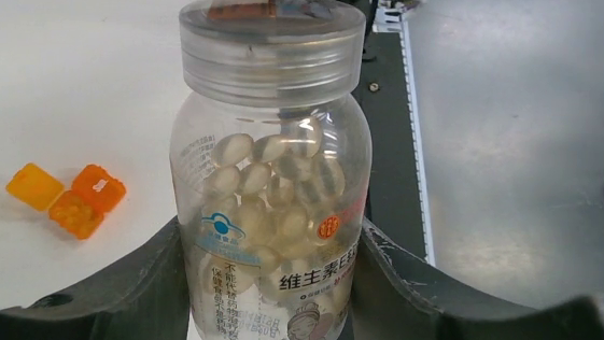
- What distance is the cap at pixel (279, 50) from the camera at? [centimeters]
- roughly 7.5cm
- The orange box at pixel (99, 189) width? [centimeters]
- roughly 2.9cm
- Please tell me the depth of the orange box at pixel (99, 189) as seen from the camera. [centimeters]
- roughly 35.8cm
